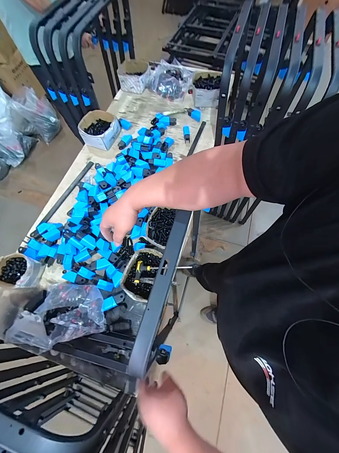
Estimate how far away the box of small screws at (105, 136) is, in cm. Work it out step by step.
Edge pixels: (78, 130), (121, 130)
True span ~ 20.4 cm
Span in pixels = 121 - 78 = 43 px
Focal length ~ 180 px
Distance from the camera = focal length * true span / span in pixels = 180 * 20.4 / 43 = 85.4 cm
